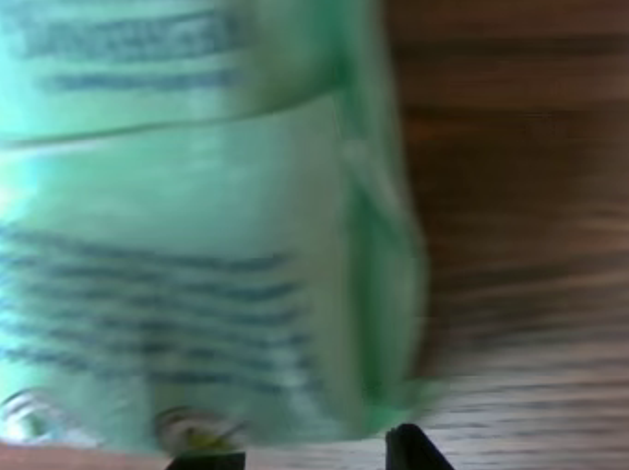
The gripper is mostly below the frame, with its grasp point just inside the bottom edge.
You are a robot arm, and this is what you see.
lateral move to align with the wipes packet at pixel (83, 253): 0.9 in left
